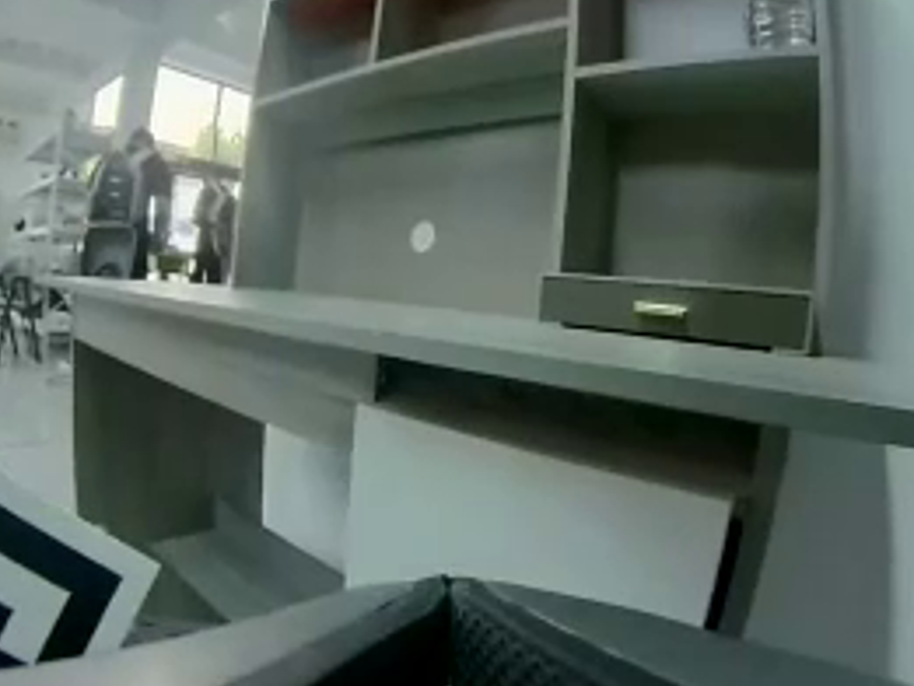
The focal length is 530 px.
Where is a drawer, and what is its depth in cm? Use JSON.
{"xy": [621, 306], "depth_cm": 43.5}
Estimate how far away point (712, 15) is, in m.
0.525
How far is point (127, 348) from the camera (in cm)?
53.6
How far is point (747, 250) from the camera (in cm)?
50.1
